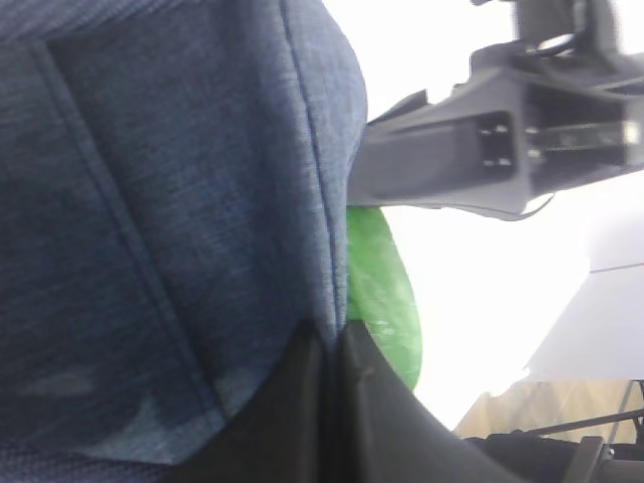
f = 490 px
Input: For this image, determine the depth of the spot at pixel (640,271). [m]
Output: 1.481m.
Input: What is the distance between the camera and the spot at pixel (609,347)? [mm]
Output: 1707mm.
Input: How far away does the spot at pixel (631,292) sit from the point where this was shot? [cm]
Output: 153.7cm.
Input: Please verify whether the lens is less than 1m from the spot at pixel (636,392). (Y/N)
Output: N.
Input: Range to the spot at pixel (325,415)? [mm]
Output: 99mm.
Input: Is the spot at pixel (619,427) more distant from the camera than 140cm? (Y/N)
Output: Y.
